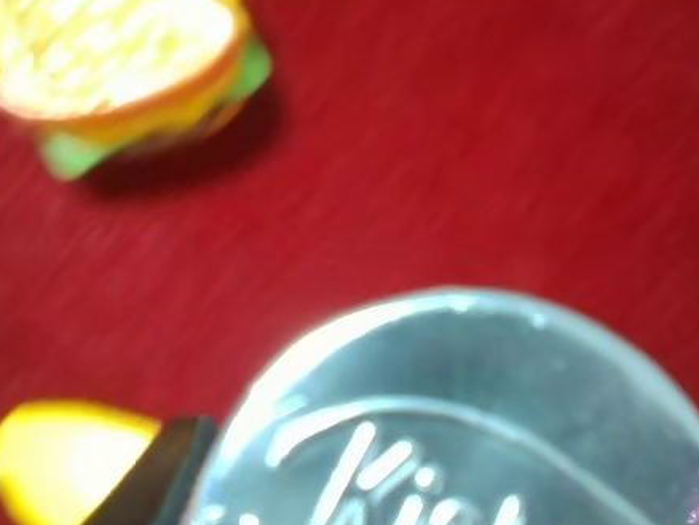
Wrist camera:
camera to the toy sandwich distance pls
About 20.0 centimeters.
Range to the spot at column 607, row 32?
About 23.0 centimeters.
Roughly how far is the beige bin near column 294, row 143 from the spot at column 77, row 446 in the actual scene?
This image doesn't seem to have a beige bin in it.
